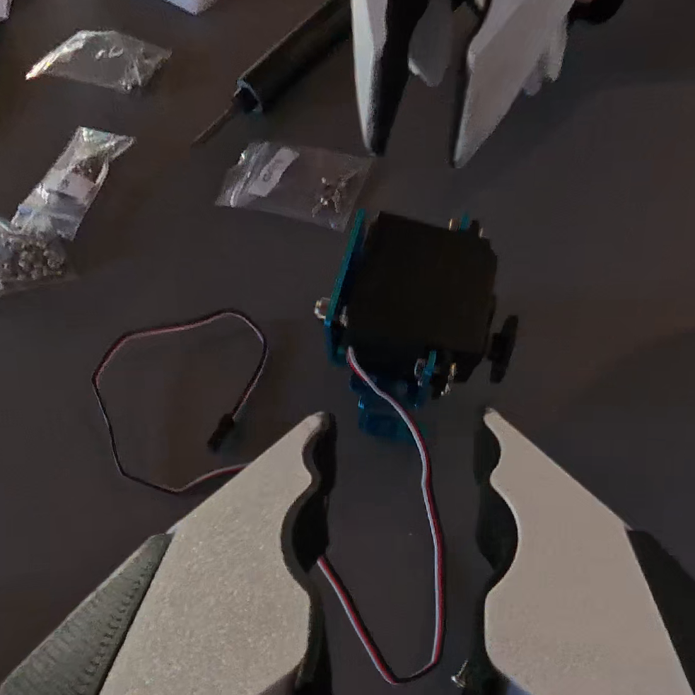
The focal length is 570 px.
Input: From this vantage point, how far off is the spot at (50, 495)?
Output: The camera sees the spot at (50, 495) at a depth of 225 mm.
Input: which one closer to camera, the spot at (344, 679) or the spot at (76, 201)?
Output: Of the spot at (344, 679) and the spot at (76, 201), the shallower in depth is the spot at (344, 679).
Input: How far into the scene is the spot at (558, 635), counting from the camera?
Output: From the lens, the spot at (558, 635) is about 66 mm away.
Input: Quick sanity check: the spot at (174, 673) more than 50 mm out from the camera?
Output: Yes.
Input: How far off is the spot at (128, 172) from whoever took this picture?
Output: In this image, the depth of the spot at (128, 172) is roughly 310 mm.
Input: camera to the spot at (661, 456) distance pls
Output: The z-distance from the camera to the spot at (661, 456) is 186 mm.
Input: How long would a straight line from the spot at (76, 201) to the spot at (174, 673) be?
Output: Measured point to point, the spot at (76, 201) and the spot at (174, 673) are 274 mm apart.
